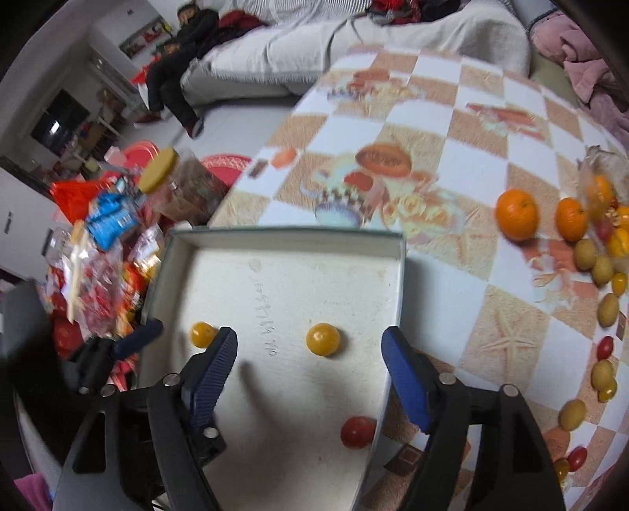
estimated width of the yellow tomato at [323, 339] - 0.9 inches.
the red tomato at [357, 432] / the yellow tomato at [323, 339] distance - 2.5 inches.
